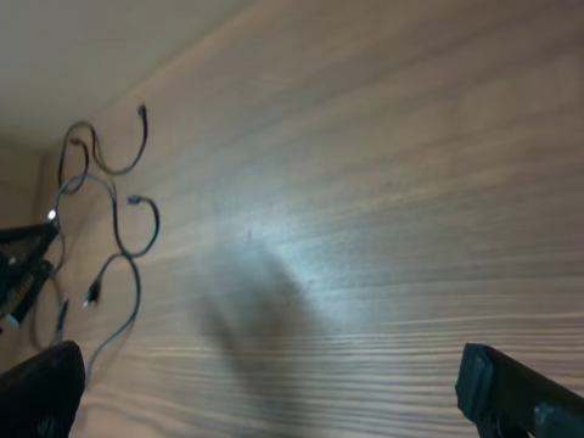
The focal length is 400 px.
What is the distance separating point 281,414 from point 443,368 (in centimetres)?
19.2

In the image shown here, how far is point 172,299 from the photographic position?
23.33 inches

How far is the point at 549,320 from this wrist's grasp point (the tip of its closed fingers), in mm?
310

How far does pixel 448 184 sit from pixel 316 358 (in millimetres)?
228

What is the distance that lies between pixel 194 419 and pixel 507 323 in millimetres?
405

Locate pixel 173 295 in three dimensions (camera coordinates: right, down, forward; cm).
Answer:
(-18.0, 11.5, 59.3)

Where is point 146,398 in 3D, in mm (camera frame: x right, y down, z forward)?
(-219, 270, 585)

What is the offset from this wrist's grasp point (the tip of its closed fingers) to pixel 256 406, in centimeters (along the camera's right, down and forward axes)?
(-3.9, 18.8, 37.1)

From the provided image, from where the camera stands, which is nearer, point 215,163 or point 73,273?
point 215,163

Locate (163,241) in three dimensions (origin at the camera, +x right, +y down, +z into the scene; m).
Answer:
(-0.208, 0.036, 0.633)

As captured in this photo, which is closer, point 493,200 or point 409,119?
point 493,200

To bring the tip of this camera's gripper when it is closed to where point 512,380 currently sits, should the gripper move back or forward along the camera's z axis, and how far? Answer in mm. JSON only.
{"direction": "back", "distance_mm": 17}

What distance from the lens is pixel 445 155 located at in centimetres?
39.4

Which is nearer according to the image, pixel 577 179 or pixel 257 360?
pixel 577 179

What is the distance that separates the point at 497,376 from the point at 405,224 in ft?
1.082

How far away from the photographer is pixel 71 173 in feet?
2.913

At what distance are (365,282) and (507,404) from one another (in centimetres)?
34.0

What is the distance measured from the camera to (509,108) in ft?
1.206

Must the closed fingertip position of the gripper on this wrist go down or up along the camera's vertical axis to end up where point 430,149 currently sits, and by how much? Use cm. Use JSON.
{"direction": "up", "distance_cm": 10.6}

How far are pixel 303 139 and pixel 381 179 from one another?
0.125m

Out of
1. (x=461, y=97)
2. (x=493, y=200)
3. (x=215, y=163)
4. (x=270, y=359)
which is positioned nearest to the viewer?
(x=493, y=200)

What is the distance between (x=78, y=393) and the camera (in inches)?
3.67

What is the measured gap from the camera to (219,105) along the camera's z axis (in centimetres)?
61.6

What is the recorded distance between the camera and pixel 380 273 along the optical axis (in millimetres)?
410

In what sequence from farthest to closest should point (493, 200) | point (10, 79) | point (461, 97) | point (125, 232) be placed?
1. point (10, 79)
2. point (125, 232)
3. point (461, 97)
4. point (493, 200)

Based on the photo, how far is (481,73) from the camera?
0.389 meters

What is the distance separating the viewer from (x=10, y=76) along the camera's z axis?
74.5 cm
